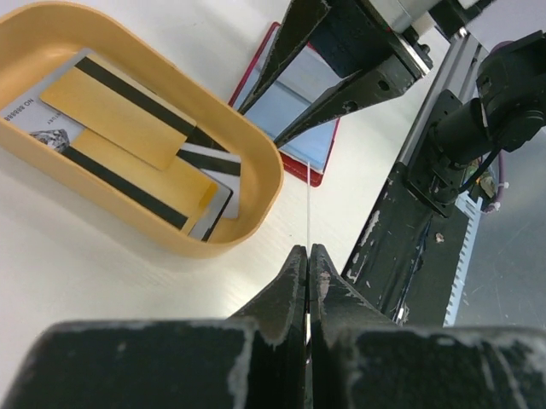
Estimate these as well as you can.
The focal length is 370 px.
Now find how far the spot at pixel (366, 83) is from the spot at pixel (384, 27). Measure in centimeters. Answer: Approximately 3.2 centimeters.
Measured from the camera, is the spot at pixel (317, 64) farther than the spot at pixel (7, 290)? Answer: Yes.
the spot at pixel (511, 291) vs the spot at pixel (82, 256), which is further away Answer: The spot at pixel (511, 291).
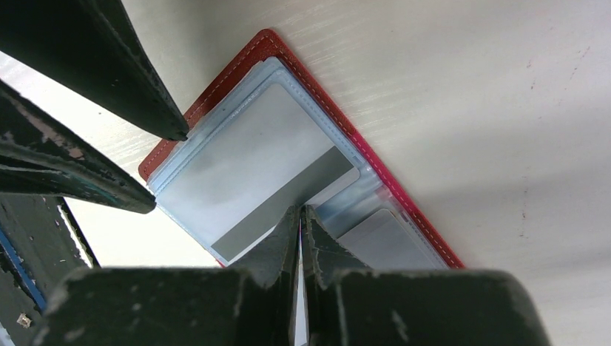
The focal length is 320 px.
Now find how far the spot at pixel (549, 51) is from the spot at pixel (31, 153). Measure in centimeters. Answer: Approximately 16.4 centimeters.
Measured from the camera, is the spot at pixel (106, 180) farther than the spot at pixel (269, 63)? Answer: No.
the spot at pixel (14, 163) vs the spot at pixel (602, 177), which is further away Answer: The spot at pixel (602, 177).
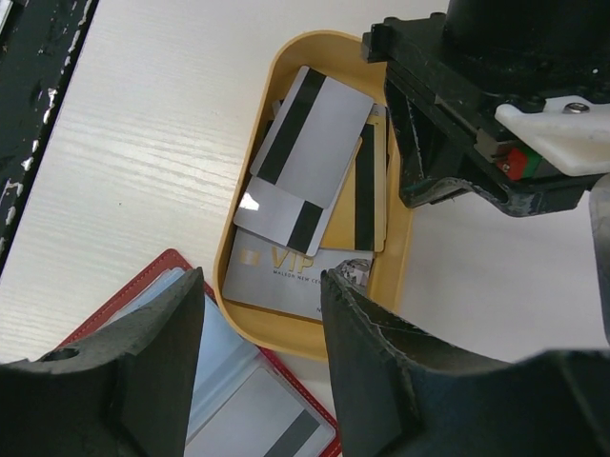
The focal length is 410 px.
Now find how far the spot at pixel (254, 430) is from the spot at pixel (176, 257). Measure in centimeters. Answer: Approximately 11.0 centimeters.
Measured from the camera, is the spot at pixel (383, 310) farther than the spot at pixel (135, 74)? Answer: No.
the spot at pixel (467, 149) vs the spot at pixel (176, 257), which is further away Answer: The spot at pixel (176, 257).
